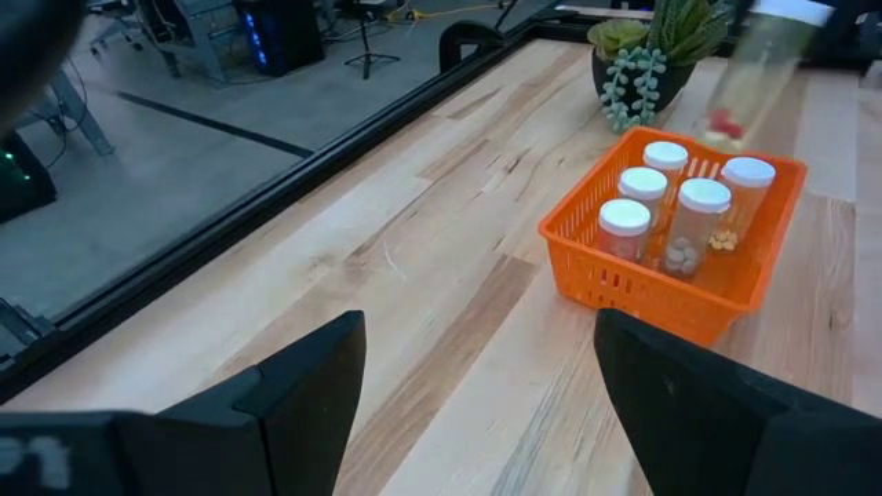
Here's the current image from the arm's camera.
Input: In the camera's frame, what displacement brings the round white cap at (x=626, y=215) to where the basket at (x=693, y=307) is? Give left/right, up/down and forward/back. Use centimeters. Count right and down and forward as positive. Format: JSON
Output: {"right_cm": 2.2, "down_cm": 4.8, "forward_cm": -2.8}
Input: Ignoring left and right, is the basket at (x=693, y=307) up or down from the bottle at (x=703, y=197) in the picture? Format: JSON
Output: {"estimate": "down"}
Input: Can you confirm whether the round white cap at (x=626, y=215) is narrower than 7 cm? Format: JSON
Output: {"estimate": true}
